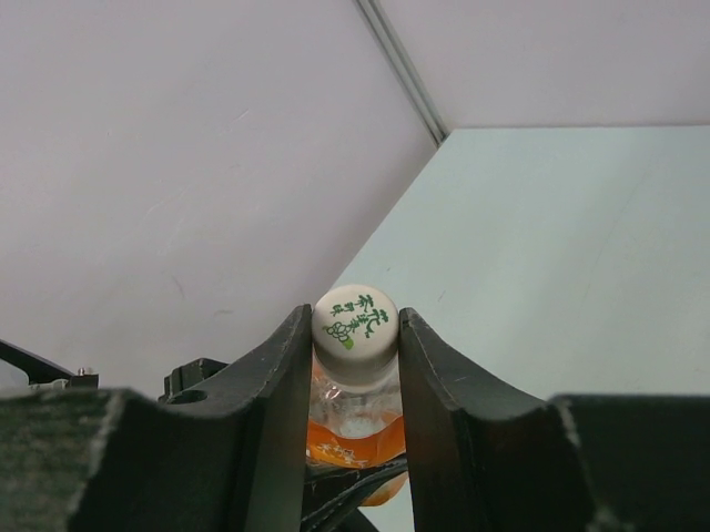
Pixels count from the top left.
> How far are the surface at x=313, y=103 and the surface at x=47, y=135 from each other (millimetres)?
427 millimetres
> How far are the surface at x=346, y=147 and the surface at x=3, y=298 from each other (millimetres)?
616 millimetres
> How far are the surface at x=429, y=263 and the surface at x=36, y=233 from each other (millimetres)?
591 millimetres
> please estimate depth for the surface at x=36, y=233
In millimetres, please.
599 millimetres
